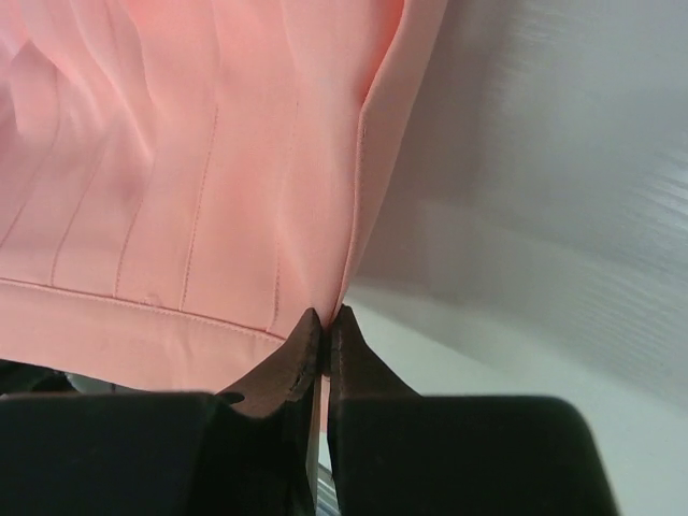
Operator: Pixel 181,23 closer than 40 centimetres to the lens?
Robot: Yes
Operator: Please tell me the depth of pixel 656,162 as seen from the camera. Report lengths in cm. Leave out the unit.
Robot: 11.5
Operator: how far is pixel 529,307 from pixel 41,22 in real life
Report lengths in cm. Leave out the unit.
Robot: 27.8
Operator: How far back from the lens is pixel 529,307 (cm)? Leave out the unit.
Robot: 16.6
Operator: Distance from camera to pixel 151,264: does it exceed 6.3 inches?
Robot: Yes
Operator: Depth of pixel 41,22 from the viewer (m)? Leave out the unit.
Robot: 0.221
